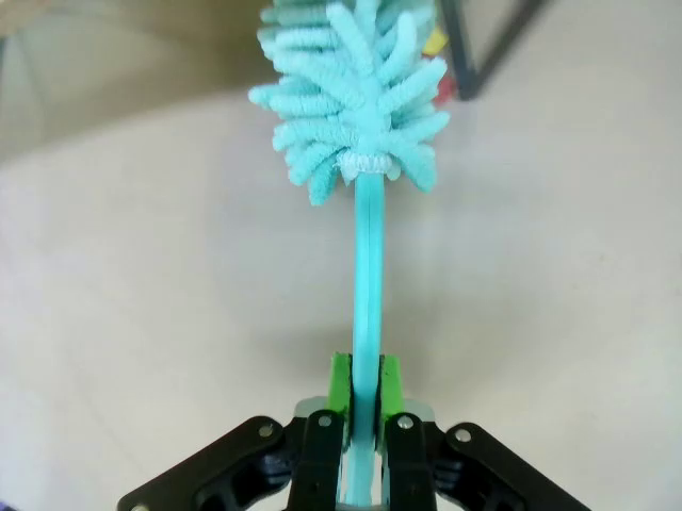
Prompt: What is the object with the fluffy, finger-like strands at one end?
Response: A duster

Prompt: How far from the camera would you say point (x=593, y=115) is?
Response: about 17.2 cm

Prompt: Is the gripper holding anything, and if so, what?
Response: Yes, it is holding a light blue-green duster by its handle.

Prompt: Looking at this photo, what's the depth of the teal duster handle at pixel (x=364, y=277)?
Response: about 12.5 cm

Prompt: Okay, how far behind point (x=507, y=373) does point (x=28, y=194) sit?
Response: about 6.1 cm

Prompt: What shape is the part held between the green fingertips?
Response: Long, straight and thin

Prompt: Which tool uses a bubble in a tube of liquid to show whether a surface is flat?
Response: A spirit level

Prompt: distance between point (x=507, y=373) and the teal duster handle at pixel (x=364, y=277)?
Response: about 13.2 cm

